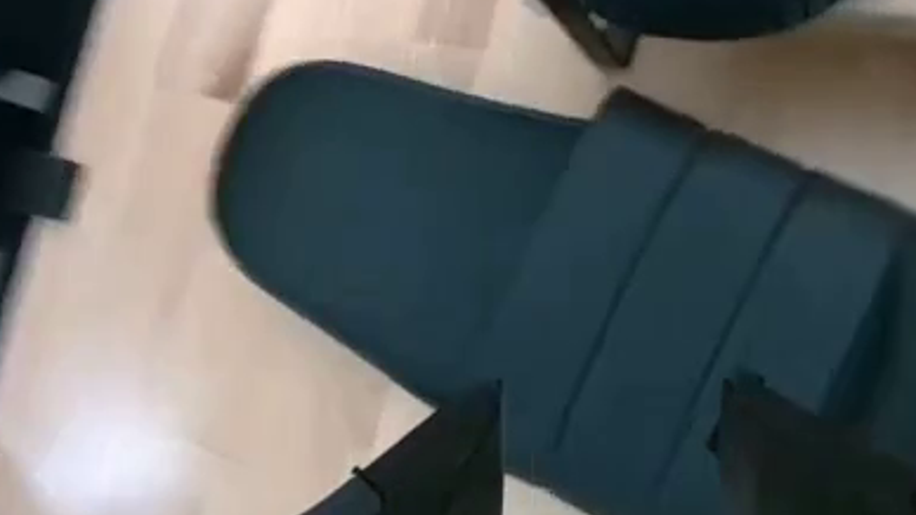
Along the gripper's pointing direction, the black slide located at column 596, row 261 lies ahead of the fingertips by 7.5 centimetres.
